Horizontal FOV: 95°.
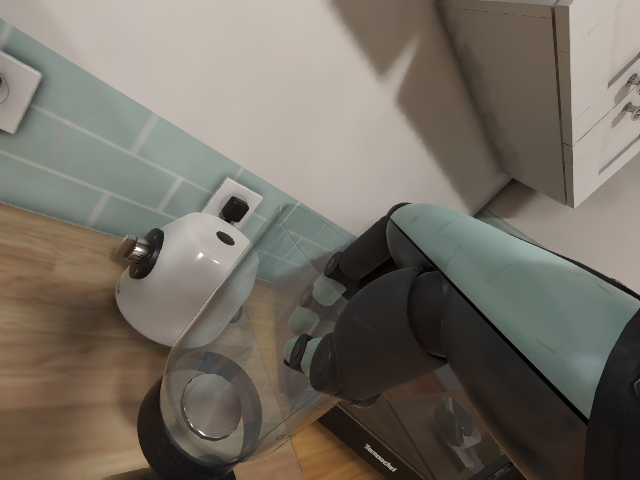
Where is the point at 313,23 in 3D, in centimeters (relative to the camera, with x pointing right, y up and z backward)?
(-1.0, 32.0, -43.0)

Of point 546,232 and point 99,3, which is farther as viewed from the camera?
point 546,232

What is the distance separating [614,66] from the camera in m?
0.466

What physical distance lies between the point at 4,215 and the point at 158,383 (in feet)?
1.161

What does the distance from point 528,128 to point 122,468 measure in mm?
830

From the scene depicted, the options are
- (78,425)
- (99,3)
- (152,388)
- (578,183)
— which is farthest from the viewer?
(578,183)

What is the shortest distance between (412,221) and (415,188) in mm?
718

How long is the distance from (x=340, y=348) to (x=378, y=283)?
0.96 inches

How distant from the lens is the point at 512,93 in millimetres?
547

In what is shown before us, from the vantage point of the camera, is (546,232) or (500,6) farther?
(546,232)

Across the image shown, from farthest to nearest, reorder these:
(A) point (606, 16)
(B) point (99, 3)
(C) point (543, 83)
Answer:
1. (C) point (543, 83)
2. (A) point (606, 16)
3. (B) point (99, 3)

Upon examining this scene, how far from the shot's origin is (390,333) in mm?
76

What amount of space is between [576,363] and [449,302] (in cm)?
2.5

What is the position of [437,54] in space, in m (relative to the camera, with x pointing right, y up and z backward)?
(0.223, 0.353, -0.554)

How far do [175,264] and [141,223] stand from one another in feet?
0.653

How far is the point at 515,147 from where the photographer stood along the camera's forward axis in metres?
0.713

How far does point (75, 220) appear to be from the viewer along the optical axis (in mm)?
451

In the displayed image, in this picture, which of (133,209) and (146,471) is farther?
(133,209)

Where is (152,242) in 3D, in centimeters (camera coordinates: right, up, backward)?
(-21.8, -0.3, -37.9)

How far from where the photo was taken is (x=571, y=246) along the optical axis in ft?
2.645

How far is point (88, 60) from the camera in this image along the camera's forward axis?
0.349 metres

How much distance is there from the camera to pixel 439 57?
0.560 m

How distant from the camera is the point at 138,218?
0.493 m
